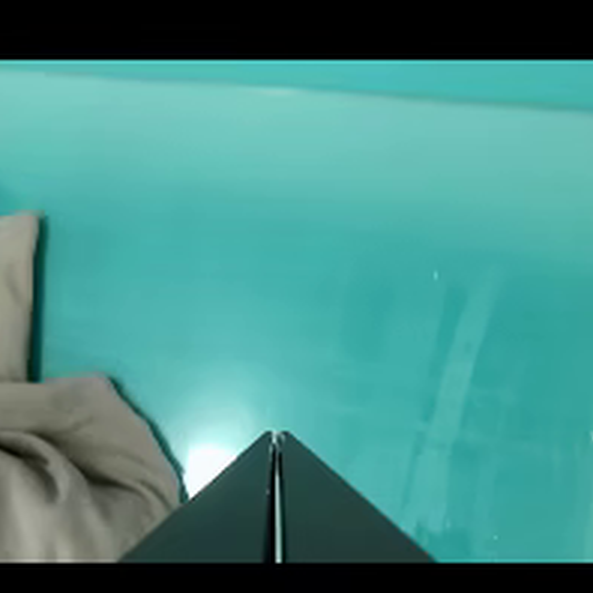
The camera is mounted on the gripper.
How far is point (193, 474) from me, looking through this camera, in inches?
19.7 in
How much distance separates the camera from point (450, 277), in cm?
51.5 cm
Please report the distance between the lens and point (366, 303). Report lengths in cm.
51.9 cm
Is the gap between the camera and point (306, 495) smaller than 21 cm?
Yes
